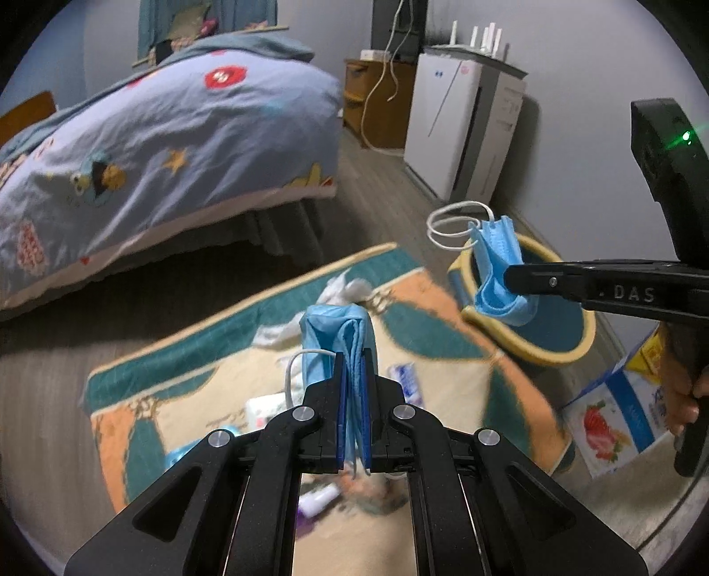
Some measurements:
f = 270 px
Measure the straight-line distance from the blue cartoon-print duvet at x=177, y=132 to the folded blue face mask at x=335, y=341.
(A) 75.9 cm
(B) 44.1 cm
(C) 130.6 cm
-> (B)
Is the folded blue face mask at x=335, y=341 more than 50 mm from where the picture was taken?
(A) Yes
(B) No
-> (A)
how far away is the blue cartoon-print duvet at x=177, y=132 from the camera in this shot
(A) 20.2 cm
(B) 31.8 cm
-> (B)
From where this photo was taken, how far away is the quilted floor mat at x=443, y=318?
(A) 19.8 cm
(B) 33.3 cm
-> (B)
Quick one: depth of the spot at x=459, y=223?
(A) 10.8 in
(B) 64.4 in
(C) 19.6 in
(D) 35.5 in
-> (D)
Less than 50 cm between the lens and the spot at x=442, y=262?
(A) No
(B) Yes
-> (A)
